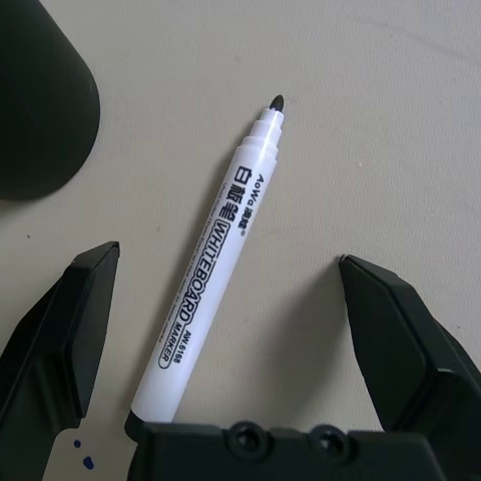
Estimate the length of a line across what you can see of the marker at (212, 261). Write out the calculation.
True size ≈ 1.4 cm
Endpoints: (193, 253), (233, 270)
Size in pixels = √((233 - 193)² + (270 - 253)²) = 43 px
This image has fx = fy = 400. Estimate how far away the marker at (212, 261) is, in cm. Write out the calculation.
Depth = focal length × true size / size in pixels = 400 × 1.4 / 43 = 13.0 cm
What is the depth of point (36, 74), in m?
0.09
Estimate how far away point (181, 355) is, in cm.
12.4
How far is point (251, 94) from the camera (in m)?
0.13
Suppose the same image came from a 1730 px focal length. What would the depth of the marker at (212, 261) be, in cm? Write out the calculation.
Depth = focal length × true size / size in pixels = 1730 × 1.4 / 43 = 56.3 cm
